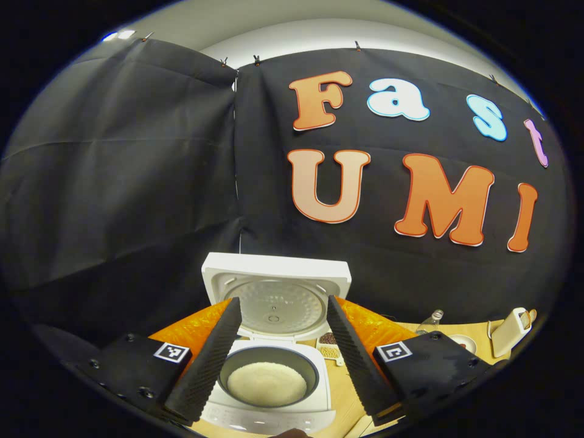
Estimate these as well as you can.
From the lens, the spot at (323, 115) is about 70.9 cm away.
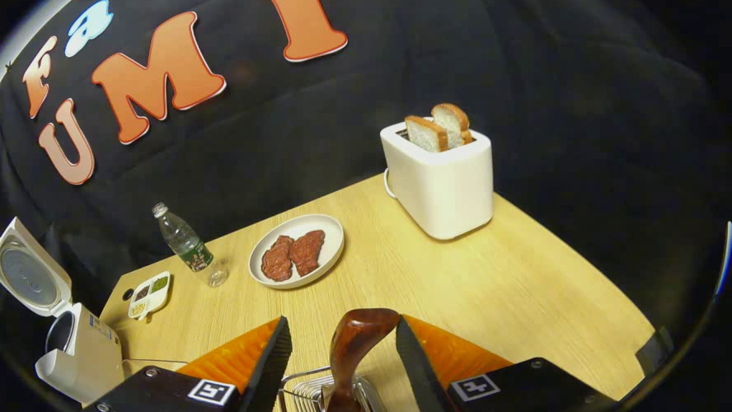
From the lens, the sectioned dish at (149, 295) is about 46.7 cm away.
